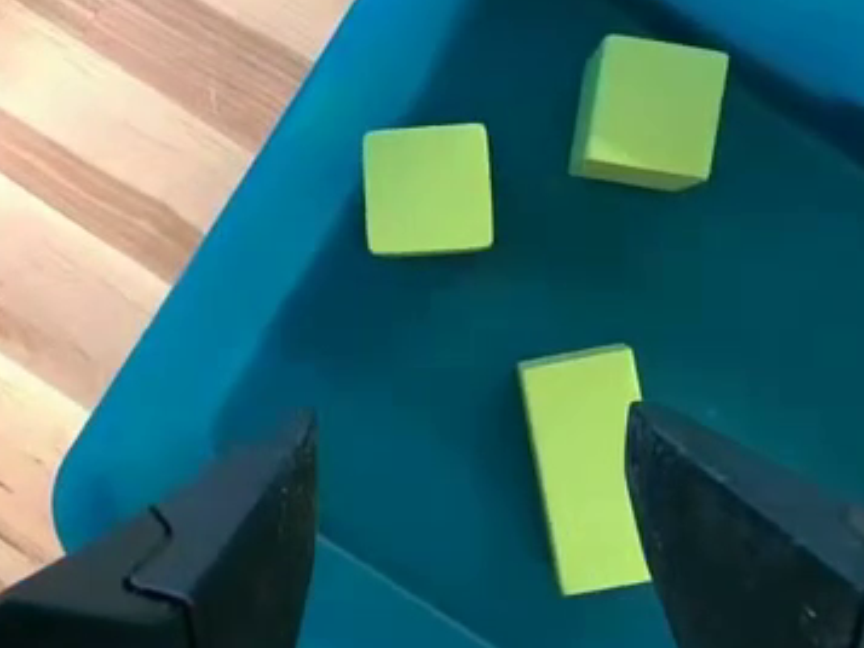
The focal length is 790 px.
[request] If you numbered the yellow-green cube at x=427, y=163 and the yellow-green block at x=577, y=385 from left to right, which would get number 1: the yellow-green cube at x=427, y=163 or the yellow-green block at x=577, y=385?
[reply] the yellow-green cube
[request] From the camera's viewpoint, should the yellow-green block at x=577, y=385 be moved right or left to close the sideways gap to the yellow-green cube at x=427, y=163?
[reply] left
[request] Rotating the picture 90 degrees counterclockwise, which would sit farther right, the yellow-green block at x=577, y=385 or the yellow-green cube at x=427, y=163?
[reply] the yellow-green block
